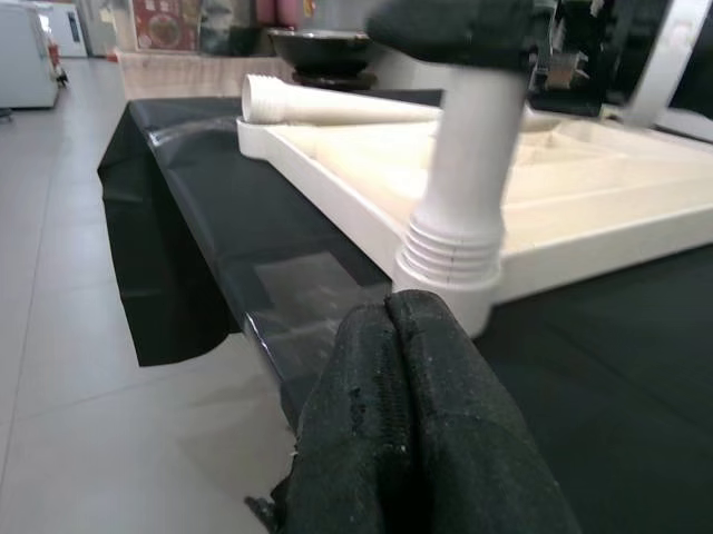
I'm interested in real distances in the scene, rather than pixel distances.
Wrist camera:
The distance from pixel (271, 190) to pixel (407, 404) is 352 millimetres.
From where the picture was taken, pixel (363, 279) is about 281 millimetres away.
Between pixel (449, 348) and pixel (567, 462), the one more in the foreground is pixel (449, 348).
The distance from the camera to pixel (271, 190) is 395 millimetres.
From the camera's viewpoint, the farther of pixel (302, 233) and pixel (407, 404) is pixel (302, 233).
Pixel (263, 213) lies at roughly 356 millimetres from the camera.
